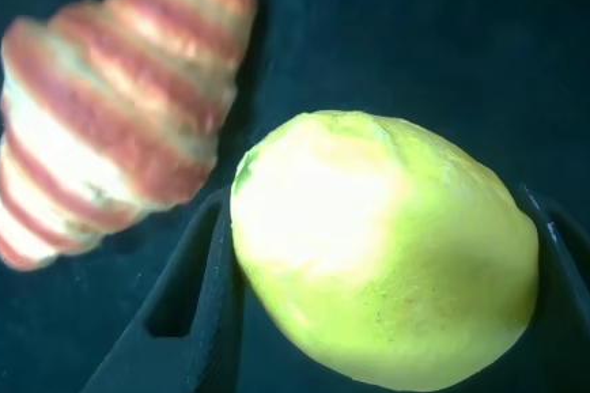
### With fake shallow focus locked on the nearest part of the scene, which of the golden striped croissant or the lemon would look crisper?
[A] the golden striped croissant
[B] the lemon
[B] the lemon

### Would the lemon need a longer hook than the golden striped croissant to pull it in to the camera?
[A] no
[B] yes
[A] no

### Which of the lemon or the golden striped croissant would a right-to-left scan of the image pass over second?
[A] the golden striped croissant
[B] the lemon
[A] the golden striped croissant

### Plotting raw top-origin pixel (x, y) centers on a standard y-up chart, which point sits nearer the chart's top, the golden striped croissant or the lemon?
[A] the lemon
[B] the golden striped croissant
[A] the lemon

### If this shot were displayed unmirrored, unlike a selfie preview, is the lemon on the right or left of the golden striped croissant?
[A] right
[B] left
[A] right

